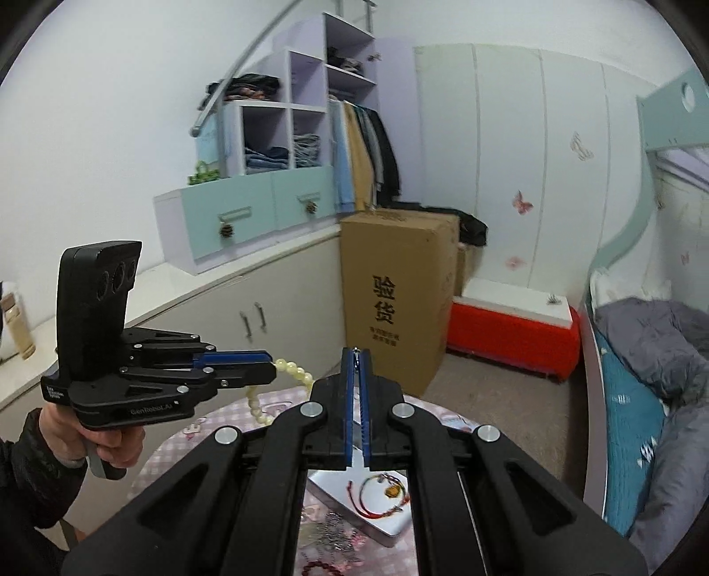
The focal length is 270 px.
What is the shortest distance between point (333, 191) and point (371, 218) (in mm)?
249

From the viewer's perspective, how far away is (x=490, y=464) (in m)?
0.053

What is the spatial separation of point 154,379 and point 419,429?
0.501ft

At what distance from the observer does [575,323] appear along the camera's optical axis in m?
1.094

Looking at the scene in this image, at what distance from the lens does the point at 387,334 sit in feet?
4.024

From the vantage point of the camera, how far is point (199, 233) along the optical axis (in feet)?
2.525

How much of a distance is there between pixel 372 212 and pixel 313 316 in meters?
0.548

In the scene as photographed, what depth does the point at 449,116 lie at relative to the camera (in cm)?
127.2

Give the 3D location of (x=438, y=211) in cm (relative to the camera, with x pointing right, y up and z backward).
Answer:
(46.4, 42.0, -140.4)

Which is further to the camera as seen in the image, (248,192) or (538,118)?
(538,118)

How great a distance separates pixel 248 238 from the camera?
93.4cm

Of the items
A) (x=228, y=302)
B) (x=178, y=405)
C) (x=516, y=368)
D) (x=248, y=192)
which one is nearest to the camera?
(x=178, y=405)

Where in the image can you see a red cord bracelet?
(381, 496)

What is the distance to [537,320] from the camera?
1151mm

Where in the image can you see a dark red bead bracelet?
[317,567]

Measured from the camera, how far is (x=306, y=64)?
97.8 centimetres

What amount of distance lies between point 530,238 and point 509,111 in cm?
72.5

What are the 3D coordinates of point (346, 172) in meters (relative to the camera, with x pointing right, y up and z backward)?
(-0.034, 0.537, -1.189)

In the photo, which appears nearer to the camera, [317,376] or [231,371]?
[231,371]

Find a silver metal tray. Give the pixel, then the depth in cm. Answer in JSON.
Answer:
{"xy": [386, 523], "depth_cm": 22.2}
